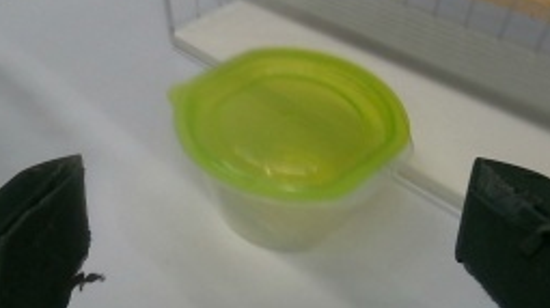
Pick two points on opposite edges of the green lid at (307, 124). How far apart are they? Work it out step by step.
Physical size ~ 10.3 cm
Edge pixels: (175, 124), (406, 124)
Size in pixels = 406 - 175 = 231 px
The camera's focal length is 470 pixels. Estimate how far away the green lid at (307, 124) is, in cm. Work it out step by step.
Distance from the camera = focal length * physical size / size in pixels = 470 * 10.3 / 231 = 21.0 cm
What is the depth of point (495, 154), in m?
0.258
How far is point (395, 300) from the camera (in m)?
0.216
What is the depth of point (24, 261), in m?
0.070
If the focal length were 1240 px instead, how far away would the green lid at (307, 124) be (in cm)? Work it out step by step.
Distance from the camera = focal length * physical size / size in pixels = 1240 * 10.3 / 231 = 55.3 cm
